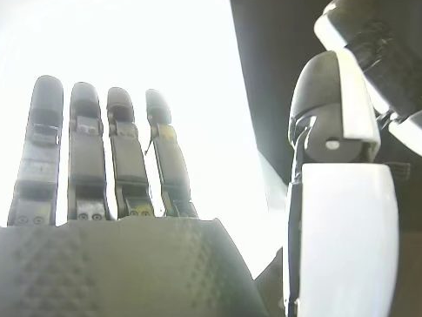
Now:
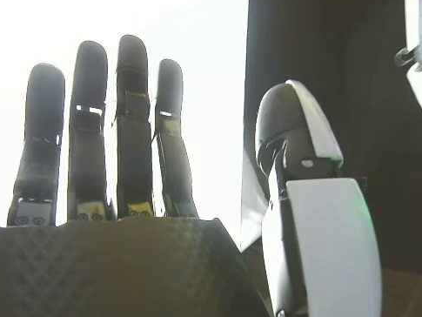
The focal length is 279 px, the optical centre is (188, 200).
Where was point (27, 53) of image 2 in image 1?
[6, 172]
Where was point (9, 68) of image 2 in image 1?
out of view
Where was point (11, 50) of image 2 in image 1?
out of view
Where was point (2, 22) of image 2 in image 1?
out of view
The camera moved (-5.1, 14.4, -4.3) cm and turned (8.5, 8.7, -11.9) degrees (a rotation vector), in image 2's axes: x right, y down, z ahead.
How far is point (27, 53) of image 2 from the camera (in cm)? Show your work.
In image 1: (6, 172)
Lens distortion: too large to triangulate
Estimated depth ≈ 32.6 cm
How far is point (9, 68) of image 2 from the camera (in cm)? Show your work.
In image 1: out of view, so can't triangulate
Estimated depth ≈ 32.1 cm
